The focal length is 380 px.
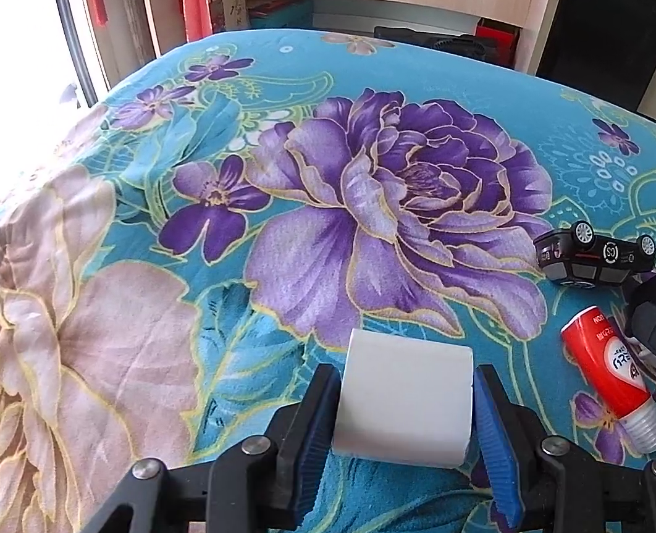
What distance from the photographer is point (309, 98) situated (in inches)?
10.76

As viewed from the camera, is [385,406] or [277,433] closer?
[277,433]

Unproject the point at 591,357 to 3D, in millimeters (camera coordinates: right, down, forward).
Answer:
(111, 40, 131)

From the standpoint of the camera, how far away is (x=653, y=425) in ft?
0.348

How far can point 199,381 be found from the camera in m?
0.149

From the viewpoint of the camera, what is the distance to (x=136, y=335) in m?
0.163

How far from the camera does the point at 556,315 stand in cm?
15.8

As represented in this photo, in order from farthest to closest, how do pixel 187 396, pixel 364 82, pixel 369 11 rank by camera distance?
pixel 369 11, pixel 364 82, pixel 187 396

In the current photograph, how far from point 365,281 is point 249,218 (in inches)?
2.87

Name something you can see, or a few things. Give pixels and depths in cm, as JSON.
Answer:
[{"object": "white block", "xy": [404, 397], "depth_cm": 10.7}, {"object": "red tube", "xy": [613, 365], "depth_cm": 12.3}]

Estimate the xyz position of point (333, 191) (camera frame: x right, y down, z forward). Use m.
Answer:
(0.002, -0.042, 0.211)

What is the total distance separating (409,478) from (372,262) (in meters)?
0.100

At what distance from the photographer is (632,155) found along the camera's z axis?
8.77 inches

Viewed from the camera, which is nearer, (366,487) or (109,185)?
(366,487)

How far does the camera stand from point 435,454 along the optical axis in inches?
3.92

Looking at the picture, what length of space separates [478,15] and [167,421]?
1.411m

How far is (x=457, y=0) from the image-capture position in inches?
40.06

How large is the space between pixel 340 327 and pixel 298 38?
327mm
